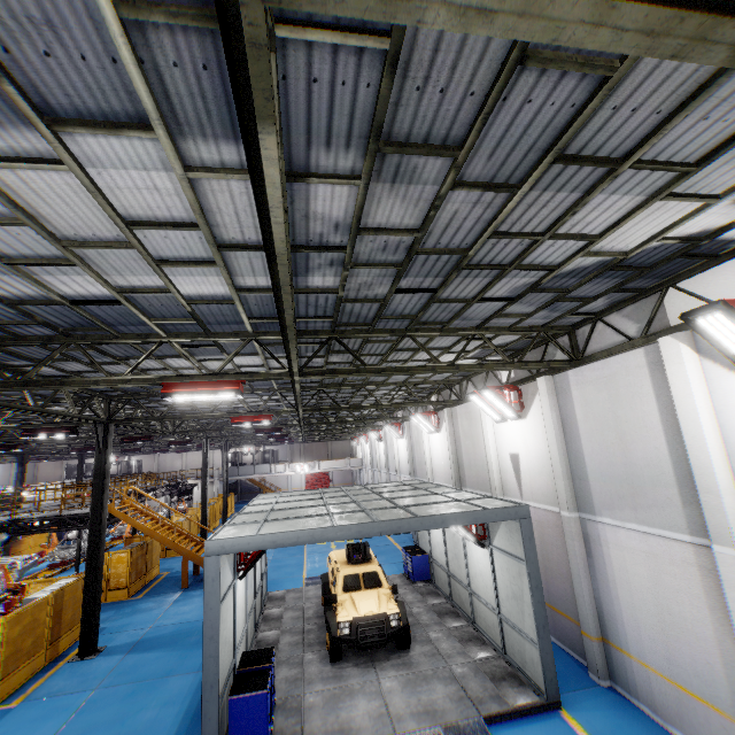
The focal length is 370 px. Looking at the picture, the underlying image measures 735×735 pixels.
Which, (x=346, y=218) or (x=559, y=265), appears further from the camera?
(x=559, y=265)

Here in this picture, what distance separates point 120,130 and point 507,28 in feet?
10.6

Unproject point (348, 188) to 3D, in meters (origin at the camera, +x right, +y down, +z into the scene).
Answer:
(-0.22, -2.05, 4.21)

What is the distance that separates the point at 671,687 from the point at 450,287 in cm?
955

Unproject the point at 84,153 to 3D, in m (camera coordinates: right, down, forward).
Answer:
(-2.67, -2.02, 3.47)

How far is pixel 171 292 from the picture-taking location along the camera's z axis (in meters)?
6.25

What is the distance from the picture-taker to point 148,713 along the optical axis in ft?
31.3

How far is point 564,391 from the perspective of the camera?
1053cm

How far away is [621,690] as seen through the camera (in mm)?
8953

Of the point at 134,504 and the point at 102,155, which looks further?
the point at 134,504

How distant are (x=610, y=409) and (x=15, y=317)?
12893 millimetres

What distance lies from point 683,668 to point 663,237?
27.9 feet

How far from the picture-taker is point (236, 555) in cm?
998

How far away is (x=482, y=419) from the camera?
14.9m

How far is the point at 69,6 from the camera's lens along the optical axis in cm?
237

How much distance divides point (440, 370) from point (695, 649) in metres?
7.41

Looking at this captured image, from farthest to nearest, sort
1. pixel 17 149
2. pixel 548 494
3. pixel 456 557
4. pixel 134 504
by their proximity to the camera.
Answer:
pixel 134 504 > pixel 456 557 > pixel 548 494 > pixel 17 149

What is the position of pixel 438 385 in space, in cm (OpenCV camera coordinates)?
(362, 91, 1886)

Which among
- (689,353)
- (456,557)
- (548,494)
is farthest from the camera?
(456,557)

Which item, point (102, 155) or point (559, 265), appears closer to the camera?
point (102, 155)

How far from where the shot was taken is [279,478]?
57.9 meters

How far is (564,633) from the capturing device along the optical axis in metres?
10.9

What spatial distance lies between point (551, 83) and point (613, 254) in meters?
3.99
